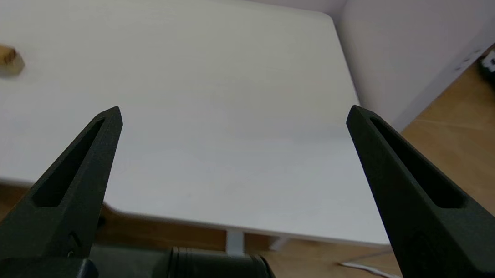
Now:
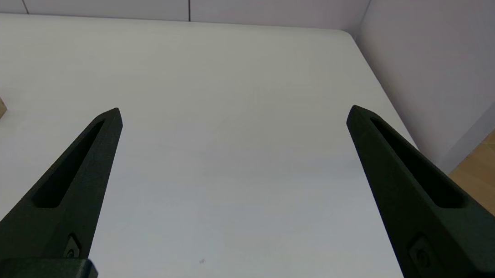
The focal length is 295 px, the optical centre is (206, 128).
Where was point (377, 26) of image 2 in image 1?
[353, 14]
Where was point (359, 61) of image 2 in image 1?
[333, 45]
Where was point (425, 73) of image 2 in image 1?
[379, 64]
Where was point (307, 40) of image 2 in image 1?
[291, 21]
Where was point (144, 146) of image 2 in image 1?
[143, 106]
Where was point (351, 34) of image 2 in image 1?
[332, 17]
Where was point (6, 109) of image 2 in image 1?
[24, 64]
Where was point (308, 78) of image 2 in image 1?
[286, 57]
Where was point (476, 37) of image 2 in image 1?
[415, 40]
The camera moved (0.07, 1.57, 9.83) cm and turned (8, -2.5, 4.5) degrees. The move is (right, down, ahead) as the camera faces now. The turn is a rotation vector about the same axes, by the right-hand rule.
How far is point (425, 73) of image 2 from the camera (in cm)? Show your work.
Match in image 1: (379, 64)
Lens distortion: small
Without the rotation = (379, 64) rotated by (-8, 2.5, -4.5) degrees = (388, 91)
Disparity in x = 388 - 425 = -37 px
Pixels from centre = 388 - 206 = 182 px
Depth = (focal length × move right - pixels from centre × move ahead) / disparity = (295 × 0.07 - 182 × 9.83) / (-37) = (20.65 - 1789.06) / (-37) = -1768.41 / (-37) = 47.8 cm
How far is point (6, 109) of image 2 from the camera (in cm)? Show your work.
Match in image 1: (24, 64)
Lens distortion: small
Without the rotation = (24, 64) rotated by (-8, 2.5, -4.5) degrees = (41, 120)
Disparity in x = 41 - 6 = 35 px
Pixels from centre = 41 - 206 = -165 px
Depth = (focal length × move right - pixels from centre × move ahead) / disparity = (295 × 0.07 - (-165) × 9.83) / 35 = (20.65 - (-1621.95)) / 35 = 1642.6 / 35 = 46.9 cm
